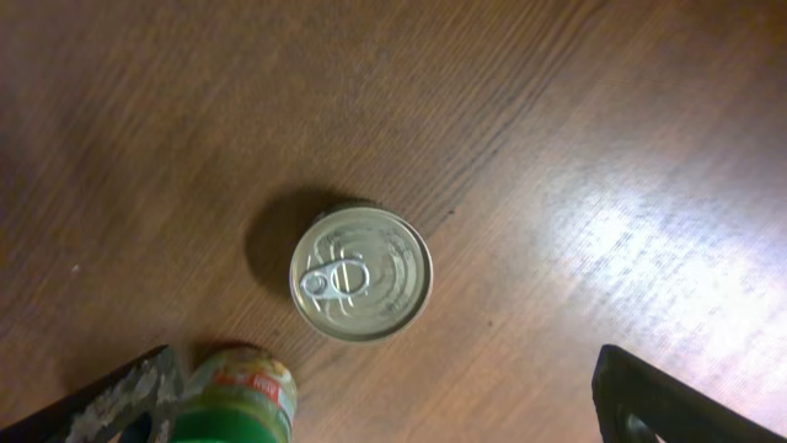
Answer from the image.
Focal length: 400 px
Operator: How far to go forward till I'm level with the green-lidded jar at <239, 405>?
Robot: Approximately 2.7 in.
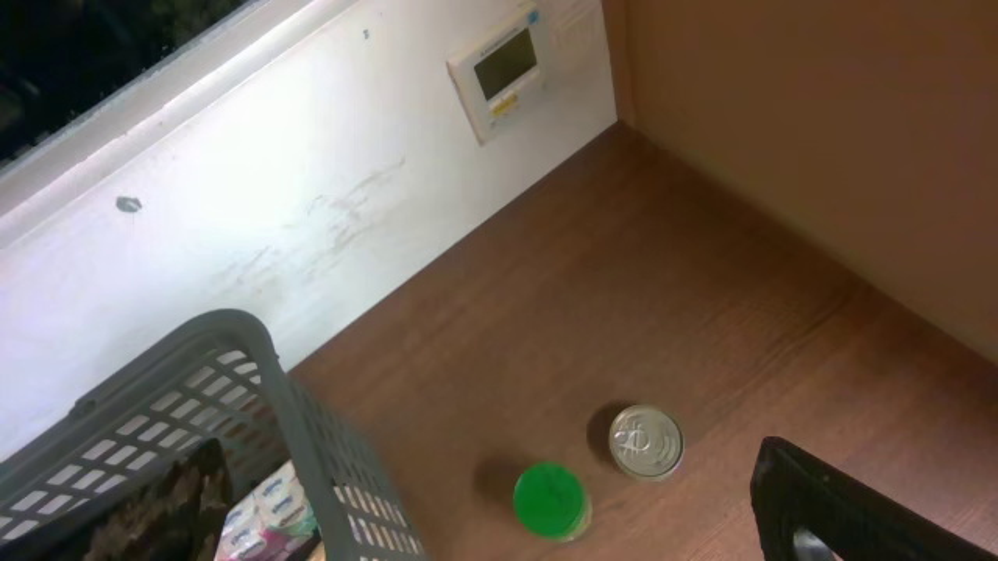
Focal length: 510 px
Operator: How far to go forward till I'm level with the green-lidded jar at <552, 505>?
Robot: Approximately 10.6 in.
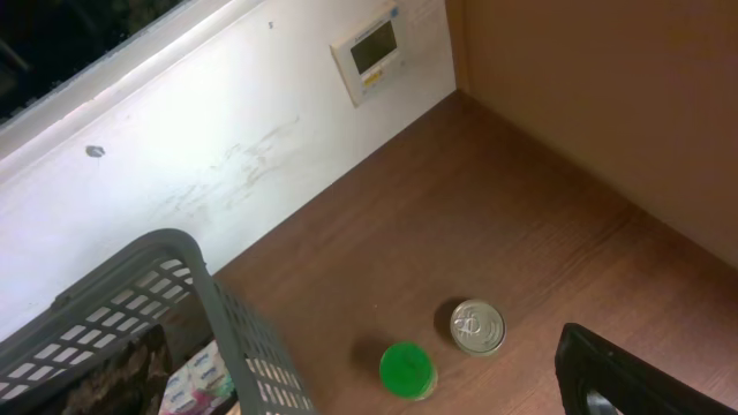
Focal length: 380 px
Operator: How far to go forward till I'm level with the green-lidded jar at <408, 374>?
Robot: Approximately 10.6 in.
